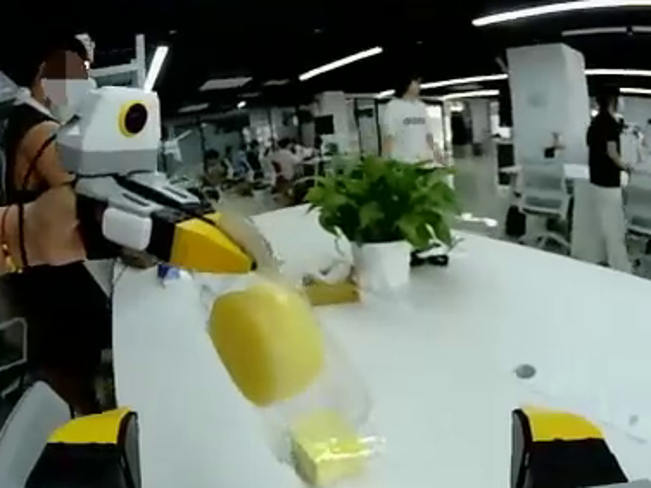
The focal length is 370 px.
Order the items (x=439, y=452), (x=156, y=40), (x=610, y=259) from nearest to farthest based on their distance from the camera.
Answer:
(x=439, y=452) → (x=610, y=259) → (x=156, y=40)

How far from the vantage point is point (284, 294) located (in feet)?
0.675

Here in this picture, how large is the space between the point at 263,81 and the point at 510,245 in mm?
5430

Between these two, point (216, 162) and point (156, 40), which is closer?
point (156, 40)

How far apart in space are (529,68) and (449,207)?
16.176 ft

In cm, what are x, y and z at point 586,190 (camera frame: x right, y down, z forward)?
(215.2, -46.2, 243.8)

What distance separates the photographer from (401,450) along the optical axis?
1.329 feet

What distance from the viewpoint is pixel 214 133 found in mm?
5611

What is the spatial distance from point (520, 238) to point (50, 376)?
406.0 cm

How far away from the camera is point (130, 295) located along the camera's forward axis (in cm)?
101.6

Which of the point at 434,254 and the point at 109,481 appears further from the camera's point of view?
the point at 434,254

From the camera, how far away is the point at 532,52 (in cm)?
407.6

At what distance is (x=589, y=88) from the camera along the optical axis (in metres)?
4.067

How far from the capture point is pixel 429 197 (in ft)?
2.622

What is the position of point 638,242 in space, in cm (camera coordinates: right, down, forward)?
(263.6, -4.3, 224.2)

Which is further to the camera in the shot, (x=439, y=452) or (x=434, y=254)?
(x=434, y=254)

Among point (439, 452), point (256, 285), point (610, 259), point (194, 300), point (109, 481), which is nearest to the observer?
point (109, 481)

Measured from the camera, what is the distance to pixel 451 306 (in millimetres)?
770

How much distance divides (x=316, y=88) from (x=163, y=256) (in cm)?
623.5

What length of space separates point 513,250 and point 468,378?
0.671 metres

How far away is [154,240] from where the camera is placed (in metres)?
0.202

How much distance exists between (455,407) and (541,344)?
0.243 metres

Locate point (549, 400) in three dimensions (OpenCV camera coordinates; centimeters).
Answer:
(33.6, 23.2, 43.3)
